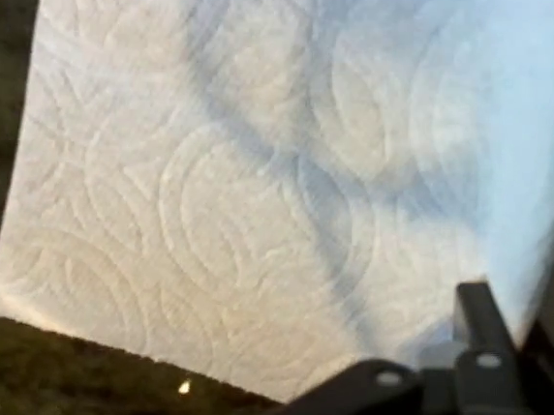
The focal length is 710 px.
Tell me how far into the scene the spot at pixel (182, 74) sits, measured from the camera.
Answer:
approximately 0.182 meters
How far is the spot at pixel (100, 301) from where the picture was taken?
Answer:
approximately 0.212 meters
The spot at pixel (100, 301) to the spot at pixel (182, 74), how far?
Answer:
approximately 0.073 meters
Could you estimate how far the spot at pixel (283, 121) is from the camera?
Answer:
approximately 0.183 meters
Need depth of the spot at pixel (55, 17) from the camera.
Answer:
approximately 0.181 meters
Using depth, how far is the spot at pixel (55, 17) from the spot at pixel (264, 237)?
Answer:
approximately 0.074 meters
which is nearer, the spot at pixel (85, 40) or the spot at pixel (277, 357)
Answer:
the spot at pixel (85, 40)
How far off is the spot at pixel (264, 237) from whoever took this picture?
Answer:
approximately 0.197 meters
